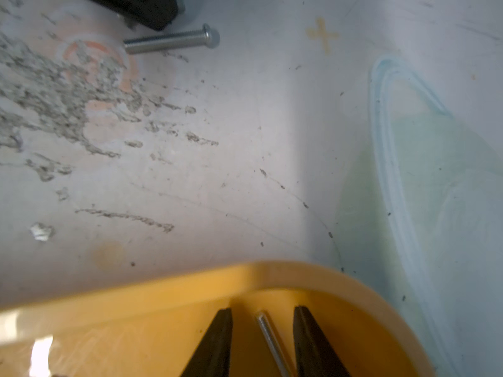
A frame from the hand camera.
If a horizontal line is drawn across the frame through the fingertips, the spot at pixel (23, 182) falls above it.
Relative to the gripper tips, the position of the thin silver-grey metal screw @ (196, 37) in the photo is higher.
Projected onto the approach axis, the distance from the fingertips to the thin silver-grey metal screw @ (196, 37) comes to 8.1 cm.
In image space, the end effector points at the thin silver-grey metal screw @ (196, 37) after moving up.
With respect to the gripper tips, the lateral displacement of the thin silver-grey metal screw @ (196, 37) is 3.5 cm to the left.
